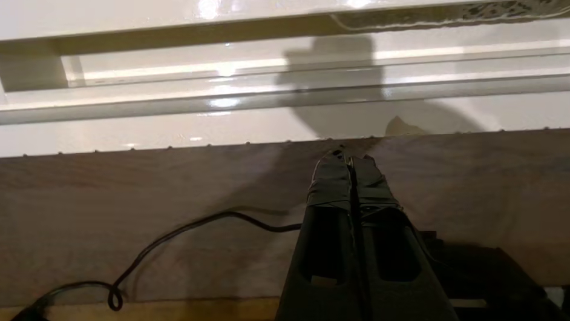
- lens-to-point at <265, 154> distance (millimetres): 655
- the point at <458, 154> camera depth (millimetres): 614
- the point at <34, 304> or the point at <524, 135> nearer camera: point at <524, 135>
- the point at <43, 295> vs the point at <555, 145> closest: point at <555, 145>
